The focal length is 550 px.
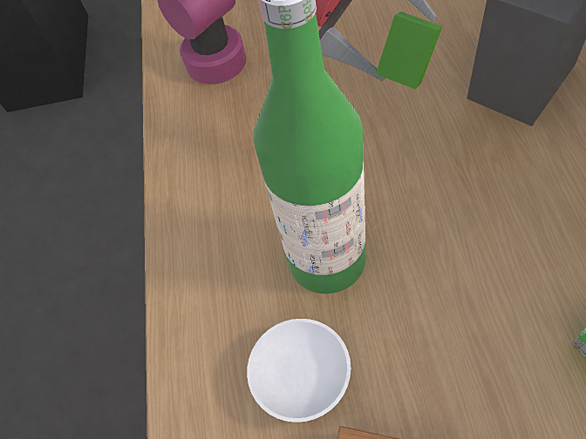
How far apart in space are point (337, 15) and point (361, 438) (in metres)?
0.339

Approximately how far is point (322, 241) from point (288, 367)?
12.3 cm

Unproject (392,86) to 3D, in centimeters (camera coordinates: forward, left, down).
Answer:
(64.4, -11.9, -15.8)

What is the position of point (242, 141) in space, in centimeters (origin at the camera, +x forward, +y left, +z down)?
(62.7, 5.7, -8.9)

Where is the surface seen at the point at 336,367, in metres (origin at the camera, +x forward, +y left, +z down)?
(0.465, -0.037, 0.126)

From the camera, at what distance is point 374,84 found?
2.130 ft

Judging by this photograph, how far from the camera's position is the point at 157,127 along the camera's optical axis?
0.655 m

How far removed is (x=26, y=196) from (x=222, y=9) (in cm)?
118.6

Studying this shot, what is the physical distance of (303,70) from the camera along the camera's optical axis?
311 millimetres

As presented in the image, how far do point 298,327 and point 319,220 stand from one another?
4.75 inches

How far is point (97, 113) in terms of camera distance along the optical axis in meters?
1.726

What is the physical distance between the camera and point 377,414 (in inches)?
17.68

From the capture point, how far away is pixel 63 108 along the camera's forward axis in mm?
1757

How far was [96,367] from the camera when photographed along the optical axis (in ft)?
4.189

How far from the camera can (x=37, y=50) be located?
160.4 cm

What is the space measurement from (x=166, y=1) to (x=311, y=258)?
34.6cm

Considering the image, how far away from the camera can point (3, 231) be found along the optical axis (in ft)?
4.997

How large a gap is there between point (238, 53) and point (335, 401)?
1.406 feet
